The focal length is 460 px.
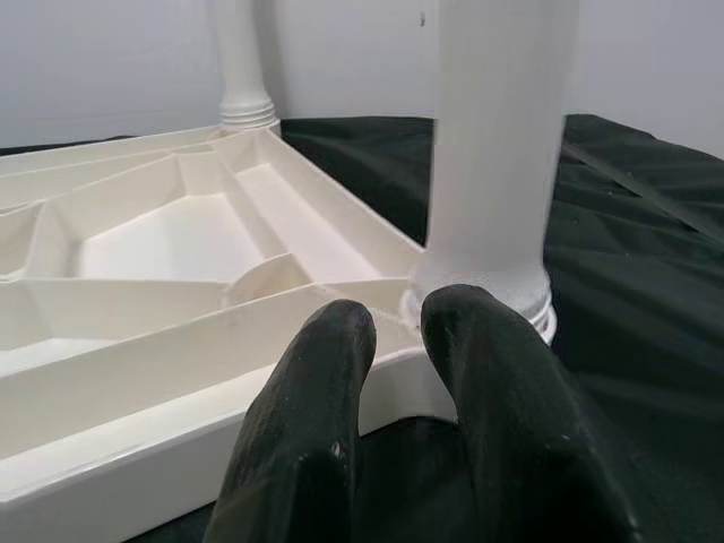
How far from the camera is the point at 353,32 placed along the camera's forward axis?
46.2 cm

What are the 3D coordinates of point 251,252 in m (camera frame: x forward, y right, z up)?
(0.292, -0.069, 0.007)

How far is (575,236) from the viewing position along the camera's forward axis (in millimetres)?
306

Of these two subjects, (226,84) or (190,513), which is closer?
(190,513)

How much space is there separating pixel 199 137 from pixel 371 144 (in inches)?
6.75

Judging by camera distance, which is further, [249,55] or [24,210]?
[249,55]

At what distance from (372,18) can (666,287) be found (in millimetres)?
364

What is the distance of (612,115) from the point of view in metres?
0.501

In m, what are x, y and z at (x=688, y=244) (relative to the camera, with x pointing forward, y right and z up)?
(0.302, 0.217, 0.012)

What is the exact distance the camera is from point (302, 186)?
34.7 cm

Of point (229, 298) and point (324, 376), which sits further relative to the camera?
point (229, 298)

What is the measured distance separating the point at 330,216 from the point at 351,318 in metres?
0.220

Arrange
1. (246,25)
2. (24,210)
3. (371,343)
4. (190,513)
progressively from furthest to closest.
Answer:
1. (246,25)
2. (24,210)
3. (190,513)
4. (371,343)

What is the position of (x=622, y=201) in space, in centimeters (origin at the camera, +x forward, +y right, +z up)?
(35.7, 20.4, 4.8)

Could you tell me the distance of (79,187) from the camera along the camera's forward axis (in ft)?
1.047

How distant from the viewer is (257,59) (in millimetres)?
418

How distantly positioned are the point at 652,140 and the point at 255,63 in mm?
411

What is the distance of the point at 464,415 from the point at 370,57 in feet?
1.520

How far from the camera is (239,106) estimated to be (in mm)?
421

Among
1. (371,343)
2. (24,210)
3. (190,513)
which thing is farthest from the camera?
(24,210)

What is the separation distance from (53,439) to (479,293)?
6.14 inches

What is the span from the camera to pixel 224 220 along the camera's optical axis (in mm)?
336

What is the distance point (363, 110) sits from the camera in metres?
0.497
